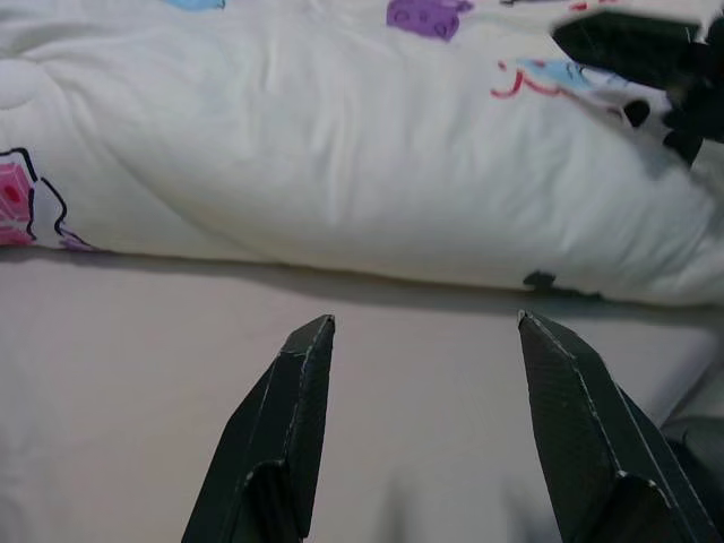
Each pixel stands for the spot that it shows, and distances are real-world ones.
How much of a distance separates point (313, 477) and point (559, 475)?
4.4cm

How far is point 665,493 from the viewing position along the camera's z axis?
0.062m

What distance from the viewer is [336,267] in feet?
0.855

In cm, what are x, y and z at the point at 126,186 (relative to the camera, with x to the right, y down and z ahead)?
(-12.7, -4.4, 24.0)

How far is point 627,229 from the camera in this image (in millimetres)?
254

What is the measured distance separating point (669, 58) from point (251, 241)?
23.1 centimetres

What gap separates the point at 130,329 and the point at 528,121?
26.0 centimetres

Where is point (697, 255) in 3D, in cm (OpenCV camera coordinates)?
(18.4, -0.8, 25.5)

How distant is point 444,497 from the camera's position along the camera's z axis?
0.210m

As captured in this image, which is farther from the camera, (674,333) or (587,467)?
(674,333)

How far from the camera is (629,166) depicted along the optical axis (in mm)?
272

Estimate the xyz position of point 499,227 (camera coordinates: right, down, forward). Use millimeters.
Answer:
(70, -22, 246)

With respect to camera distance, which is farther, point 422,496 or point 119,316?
point 119,316

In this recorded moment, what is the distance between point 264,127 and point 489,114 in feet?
0.444

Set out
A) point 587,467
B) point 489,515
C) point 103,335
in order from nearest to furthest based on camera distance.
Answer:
point 587,467
point 489,515
point 103,335

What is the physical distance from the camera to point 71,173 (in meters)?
0.239

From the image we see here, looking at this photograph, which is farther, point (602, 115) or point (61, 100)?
point (602, 115)

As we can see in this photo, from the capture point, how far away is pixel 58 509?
0.197m

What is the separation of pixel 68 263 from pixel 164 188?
9.0cm

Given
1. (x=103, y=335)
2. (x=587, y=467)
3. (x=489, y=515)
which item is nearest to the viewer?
(x=587, y=467)

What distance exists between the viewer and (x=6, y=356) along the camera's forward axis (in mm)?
241

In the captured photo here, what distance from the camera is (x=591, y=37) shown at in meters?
0.249

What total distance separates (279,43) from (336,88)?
53 millimetres
